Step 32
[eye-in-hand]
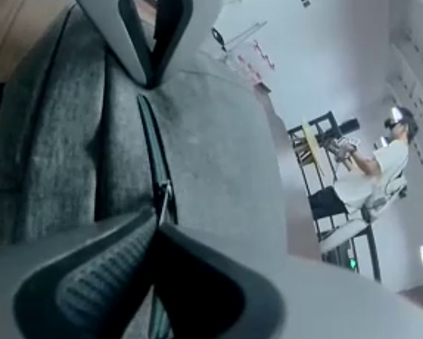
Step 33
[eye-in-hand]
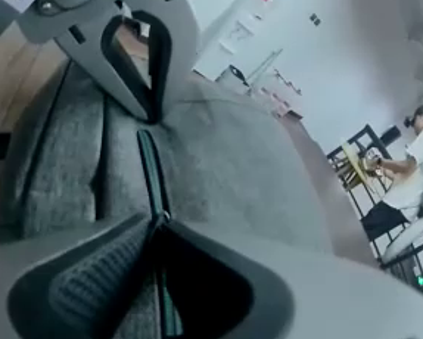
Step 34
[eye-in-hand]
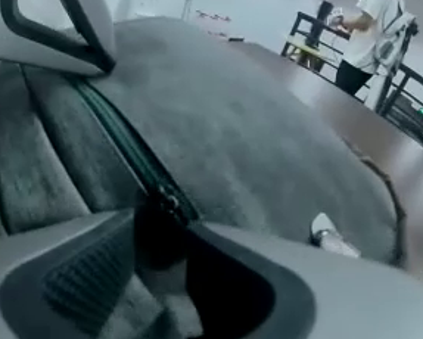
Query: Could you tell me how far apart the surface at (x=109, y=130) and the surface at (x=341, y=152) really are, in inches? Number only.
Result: 7.2
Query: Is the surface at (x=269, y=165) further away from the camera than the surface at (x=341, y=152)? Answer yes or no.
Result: No
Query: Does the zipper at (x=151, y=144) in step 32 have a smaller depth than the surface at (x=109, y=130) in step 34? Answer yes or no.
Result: No
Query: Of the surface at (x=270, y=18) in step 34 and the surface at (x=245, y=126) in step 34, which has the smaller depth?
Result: surface at (x=245, y=126) in step 34
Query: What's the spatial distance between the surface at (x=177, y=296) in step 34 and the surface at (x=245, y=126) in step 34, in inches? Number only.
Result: 4.4
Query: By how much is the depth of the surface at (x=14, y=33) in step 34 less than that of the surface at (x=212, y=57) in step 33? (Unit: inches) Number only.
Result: 84.3
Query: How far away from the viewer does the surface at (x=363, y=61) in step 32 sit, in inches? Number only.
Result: 134.2
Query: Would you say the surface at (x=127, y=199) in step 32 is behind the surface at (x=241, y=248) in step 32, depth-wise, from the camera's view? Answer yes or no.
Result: Yes
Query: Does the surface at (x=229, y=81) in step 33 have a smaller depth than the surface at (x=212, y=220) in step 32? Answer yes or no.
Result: No
